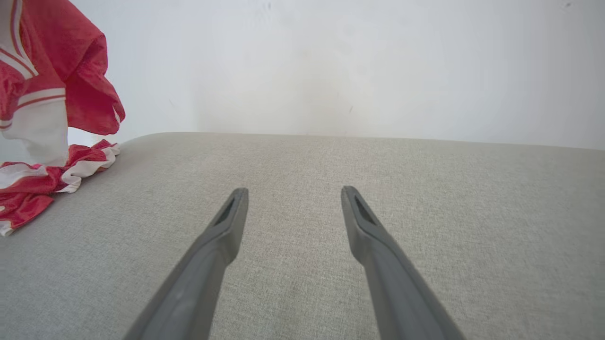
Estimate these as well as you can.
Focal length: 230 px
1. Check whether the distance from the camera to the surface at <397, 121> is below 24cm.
No
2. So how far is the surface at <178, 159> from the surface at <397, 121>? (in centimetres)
49.9cm
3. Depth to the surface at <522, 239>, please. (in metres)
0.200m
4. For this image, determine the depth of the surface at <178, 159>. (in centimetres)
40.8cm
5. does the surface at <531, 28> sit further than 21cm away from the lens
Yes
